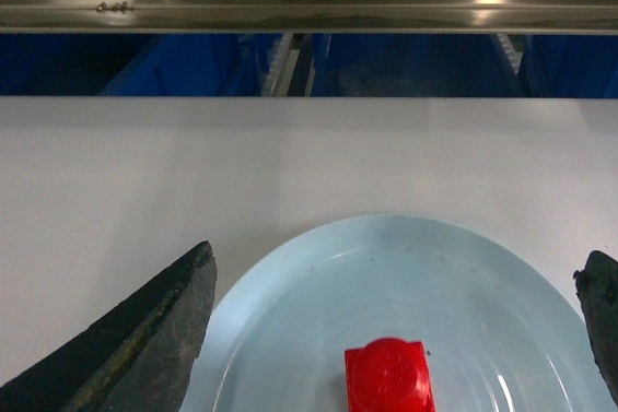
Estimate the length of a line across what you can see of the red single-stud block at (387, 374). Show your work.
Actual span: about 2.8 cm
Edges: (346, 374), (430, 374)
Span in pixels = 430 - 346 = 84 px
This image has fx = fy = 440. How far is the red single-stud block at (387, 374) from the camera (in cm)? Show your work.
Distance = focal length * actual span / span in pixels = 440 * 2.8 / 84 = 14.7 cm
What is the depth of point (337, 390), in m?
0.193
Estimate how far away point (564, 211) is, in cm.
25.6
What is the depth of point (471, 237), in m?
0.228
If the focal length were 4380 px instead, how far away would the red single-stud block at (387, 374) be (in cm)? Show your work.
Distance = focal length * actual span / span in pixels = 4380 * 2.8 / 84 = 146.0 cm
